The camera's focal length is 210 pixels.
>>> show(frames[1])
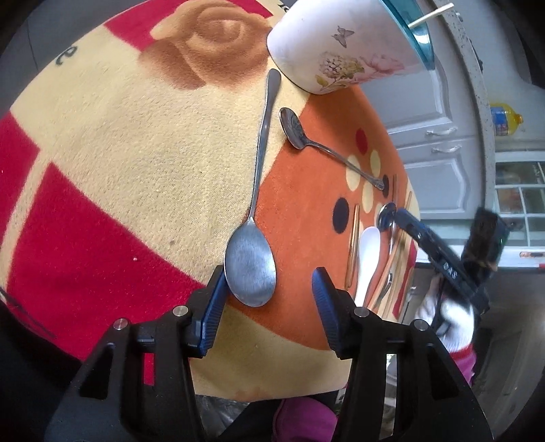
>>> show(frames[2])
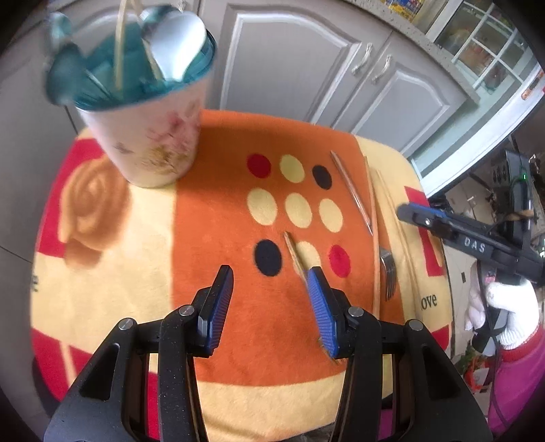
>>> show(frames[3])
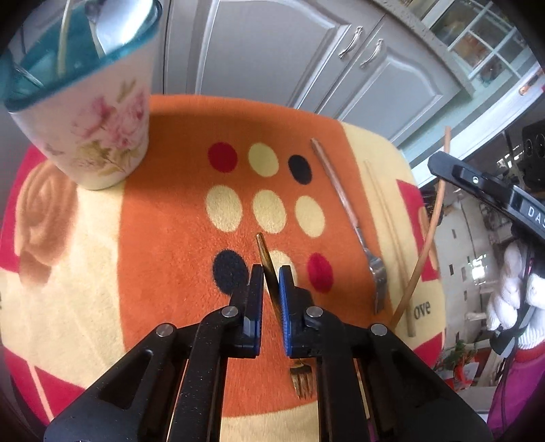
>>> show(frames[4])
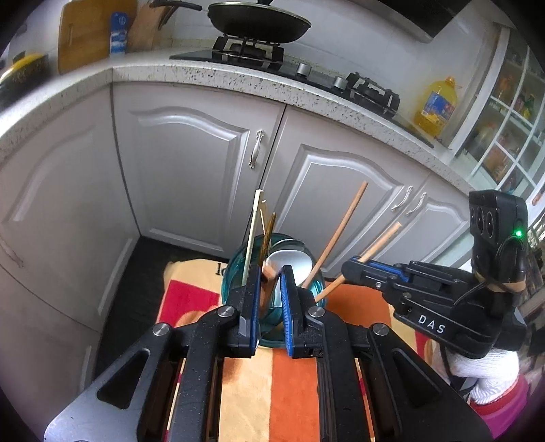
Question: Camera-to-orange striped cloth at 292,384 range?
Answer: about 9.8 inches

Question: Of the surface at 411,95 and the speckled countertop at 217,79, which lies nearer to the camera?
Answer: the speckled countertop at 217,79

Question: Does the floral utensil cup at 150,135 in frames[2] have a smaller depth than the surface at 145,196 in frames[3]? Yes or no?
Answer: yes

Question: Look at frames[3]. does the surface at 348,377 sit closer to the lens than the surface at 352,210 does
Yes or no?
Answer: yes

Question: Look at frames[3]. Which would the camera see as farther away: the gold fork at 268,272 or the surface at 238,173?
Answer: the surface at 238,173

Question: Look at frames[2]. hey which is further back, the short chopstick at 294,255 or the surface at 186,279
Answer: the short chopstick at 294,255

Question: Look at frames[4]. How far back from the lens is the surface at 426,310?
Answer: about 3.7 inches

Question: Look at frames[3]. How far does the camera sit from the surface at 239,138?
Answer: about 8.0 inches

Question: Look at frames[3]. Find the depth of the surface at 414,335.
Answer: about 7.4 inches

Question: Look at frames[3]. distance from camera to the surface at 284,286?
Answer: about 3.9 inches

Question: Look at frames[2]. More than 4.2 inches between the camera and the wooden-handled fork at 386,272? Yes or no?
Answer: yes

